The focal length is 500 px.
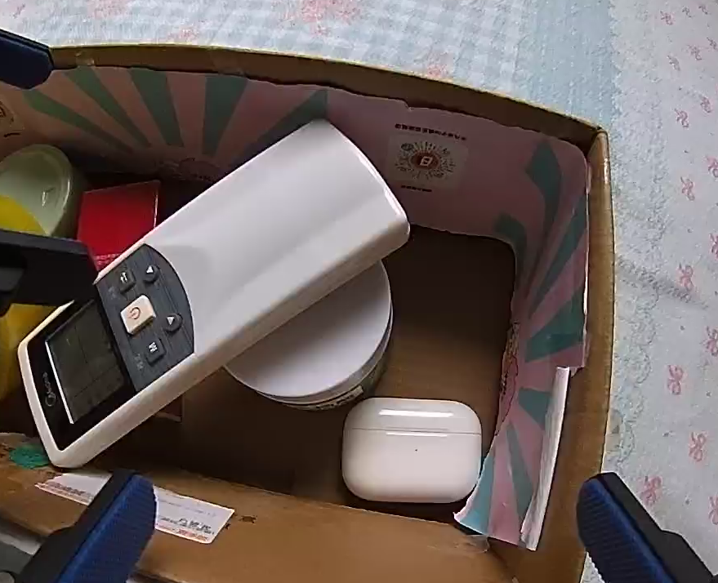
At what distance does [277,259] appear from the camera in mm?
160

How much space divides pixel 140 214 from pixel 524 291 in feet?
0.550

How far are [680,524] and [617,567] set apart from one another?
0.174 metres

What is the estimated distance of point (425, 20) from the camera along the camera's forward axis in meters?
0.288

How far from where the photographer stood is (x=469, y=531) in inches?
6.93

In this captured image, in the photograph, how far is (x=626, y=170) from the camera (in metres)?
0.257

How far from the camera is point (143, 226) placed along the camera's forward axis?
200mm

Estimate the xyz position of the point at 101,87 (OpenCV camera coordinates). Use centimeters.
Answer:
(-10.8, -8.8, 17.9)

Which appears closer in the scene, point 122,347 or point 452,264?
point 122,347

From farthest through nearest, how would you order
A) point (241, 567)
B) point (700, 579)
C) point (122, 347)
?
1. point (122, 347)
2. point (241, 567)
3. point (700, 579)

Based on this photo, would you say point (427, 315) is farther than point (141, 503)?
Yes

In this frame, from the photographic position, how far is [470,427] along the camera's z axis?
19.5 cm

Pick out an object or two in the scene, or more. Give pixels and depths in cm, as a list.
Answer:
- open cardboard box (598, 349): 12.8 cm
- white earbud case (411, 446): 19.1 cm
- red box (117, 214): 20.1 cm
- white remote (231, 284): 15.9 cm
- white jar (328, 349): 17.2 cm
- pale green lid (36, 180): 20.0 cm

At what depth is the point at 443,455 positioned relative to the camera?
0.190m

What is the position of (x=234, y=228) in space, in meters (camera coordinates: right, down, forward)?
(-0.041, -0.022, 0.164)

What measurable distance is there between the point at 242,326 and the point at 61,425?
0.264ft

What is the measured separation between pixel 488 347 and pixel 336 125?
11.7 centimetres

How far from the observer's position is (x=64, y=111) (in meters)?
0.194
